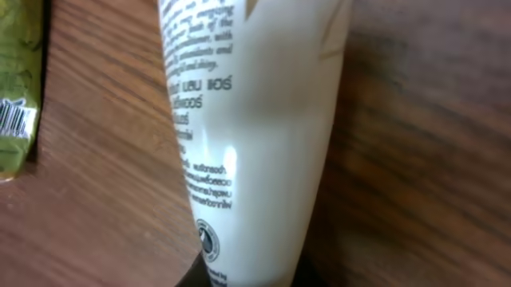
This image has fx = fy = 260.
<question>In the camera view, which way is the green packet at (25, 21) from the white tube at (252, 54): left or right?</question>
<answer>left</answer>
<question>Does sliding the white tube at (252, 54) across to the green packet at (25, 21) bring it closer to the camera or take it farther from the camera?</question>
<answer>farther</answer>
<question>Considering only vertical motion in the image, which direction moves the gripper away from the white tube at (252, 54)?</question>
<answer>down</answer>
